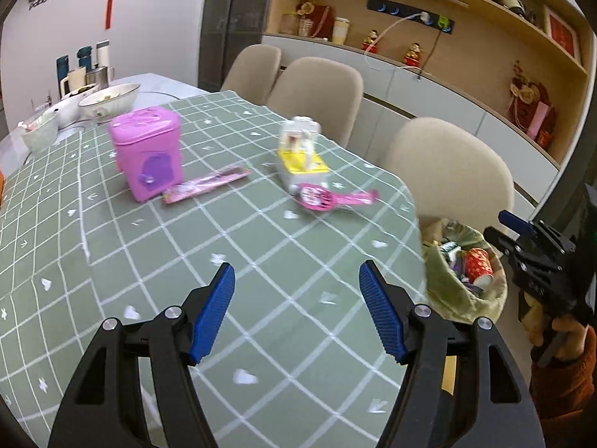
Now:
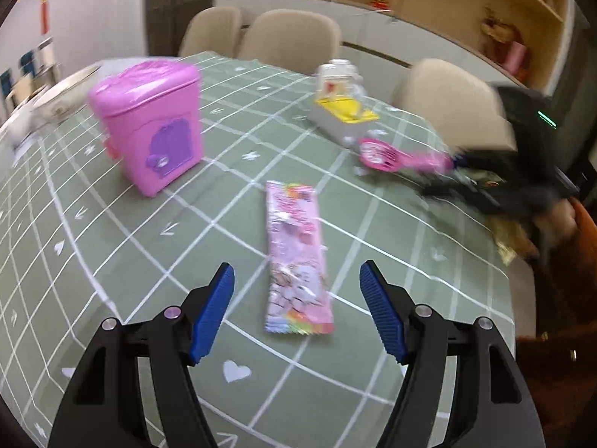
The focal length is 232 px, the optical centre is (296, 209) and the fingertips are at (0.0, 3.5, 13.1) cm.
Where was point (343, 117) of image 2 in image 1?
[291, 168]
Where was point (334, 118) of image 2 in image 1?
[285, 168]
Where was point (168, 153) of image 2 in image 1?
[154, 175]
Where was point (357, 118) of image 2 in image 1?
[304, 170]
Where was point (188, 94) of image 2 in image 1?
[171, 138]
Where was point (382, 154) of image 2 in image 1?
[318, 197]
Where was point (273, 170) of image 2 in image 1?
[218, 201]
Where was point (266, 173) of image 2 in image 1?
[212, 202]
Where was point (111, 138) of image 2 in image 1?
[118, 158]
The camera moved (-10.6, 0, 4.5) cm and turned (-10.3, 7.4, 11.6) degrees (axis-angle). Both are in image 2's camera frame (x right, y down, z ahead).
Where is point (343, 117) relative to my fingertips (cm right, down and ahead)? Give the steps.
In image 1: (291, 168)
Lens distortion: small
With the camera's turn undone = (291, 168) rotated by (10.3, -7.4, -11.6) degrees = (247, 128)
Shift in x = 247 - 343 = -96 px
Pixels from centre = 247 - 296 = -49 px
Depth = (focal length * move right - pixels from centre * move ahead) / shift = (232 * (-10.6) - (-49) * 4.5) / (-96) = (-2459.2 - (-220.5)) / (-96) = -2238.7 / (-96) = 23.3 cm
Right of the camera ≈ 5.1 cm
Down from the camera ≈ -10.0 cm
From the fingertips = (right, down, depth) - fingertips = (5.1, -10.0, 23.3) - (0.0, 3.5, 13.1) = (5.1, -13.5, 10.2) cm
Is that point where the fingertips would close? no
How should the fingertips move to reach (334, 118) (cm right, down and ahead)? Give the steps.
In image 1: (285, 168)
Lens distortion: small
With the camera's turn undone = (285, 168) rotated by (10.3, -7.4, -11.6) degrees = (240, 129)
Shift in x = 240 - 334 = -94 px
Pixels from centre = 240 - 296 = -56 px
Depth = (focal length * move right - pixels from centre * move ahead) / shift = (232 * (-10.6) - (-56) * 4.5) / (-94) = (-2459.2 - (-252)) / (-94) = -2207.2 / (-94) = 23.5 cm
Right of the camera ≈ 4.2 cm
Down from the camera ≈ -9.8 cm
From the fingertips = (right, down, depth) - fingertips = (4.2, -9.8, 23.5) - (0.0, 3.5, 13.1) = (4.2, -13.3, 10.4) cm
Is that point where the fingertips would close? no
